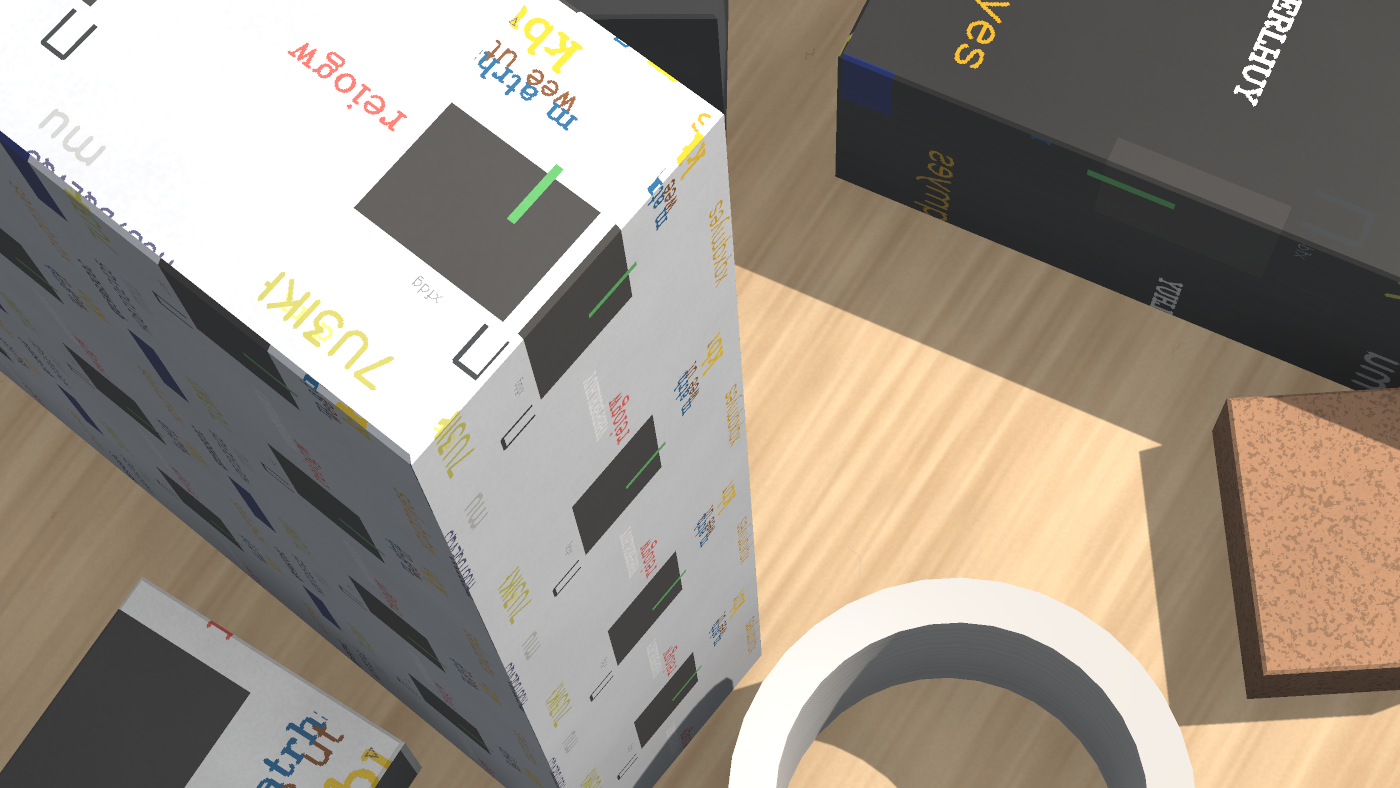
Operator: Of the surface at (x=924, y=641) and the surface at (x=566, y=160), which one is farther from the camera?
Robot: surface at (x=924, y=641)
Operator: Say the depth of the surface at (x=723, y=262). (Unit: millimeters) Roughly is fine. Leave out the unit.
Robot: 360
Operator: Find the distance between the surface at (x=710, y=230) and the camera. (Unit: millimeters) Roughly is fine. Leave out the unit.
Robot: 345
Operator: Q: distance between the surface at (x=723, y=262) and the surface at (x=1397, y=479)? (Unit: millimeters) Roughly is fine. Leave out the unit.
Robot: 255
